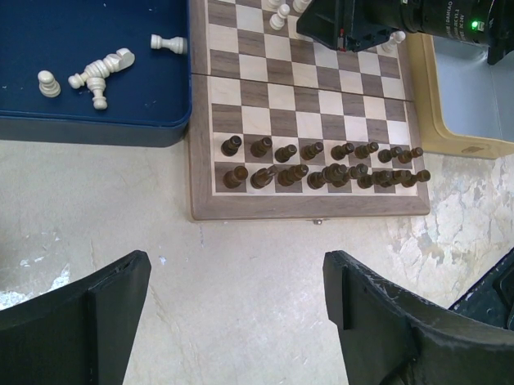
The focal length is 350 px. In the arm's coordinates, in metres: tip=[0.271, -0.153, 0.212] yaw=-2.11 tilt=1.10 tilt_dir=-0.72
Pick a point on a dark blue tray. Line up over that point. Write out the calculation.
Dark blue tray: pixel (63, 126)
Spot straight below the gripper: (177, 273)
Error right in the image: about -0.102 m
Error up in the image: about 0.112 m
Image right, in the arm's axes = (cos(yaw), sin(yaw)) = (cos(-2.11), sin(-2.11)) = (-0.513, -0.858)
Image up, in the arm's axes = (-sin(yaw), cos(yaw)) = (0.858, -0.513)
Move = error right * image right + error up * image up = -0.102 * (-0.513, -0.858) + 0.112 * (0.858, -0.513) = (0.148, 0.030) m
Target = tip + move = (0.271, -0.153) + (0.148, 0.030) = (0.419, -0.123) m
Distance to move = sqrt(0.148^2 + 0.030^2) = 0.151 m
Lined up to begin with (within 0.02 m)? 0.151 >= 0.02, so no
